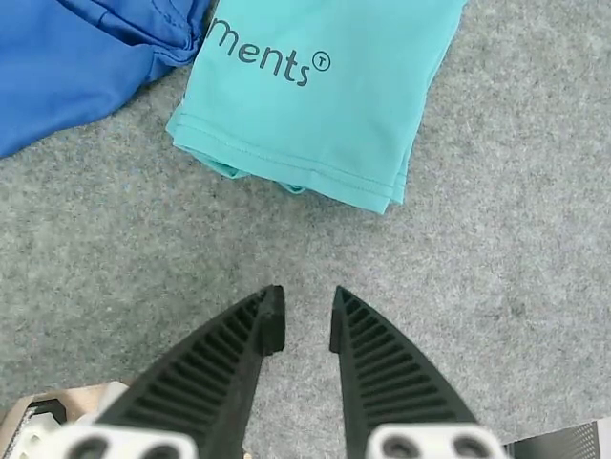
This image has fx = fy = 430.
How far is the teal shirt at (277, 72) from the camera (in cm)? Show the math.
Actual size ≈ 13.4 cm
Edges: (198, 53), (423, 107)
Size in the image = √((423 - 198)² + (107 - 53)²) = 231 px
Distance from the camera = focal length · actual size / size in the image = 430 · 13.4 / 231 = 24.9 cm
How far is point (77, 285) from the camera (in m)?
0.239
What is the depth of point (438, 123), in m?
0.300
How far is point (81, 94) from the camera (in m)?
0.224
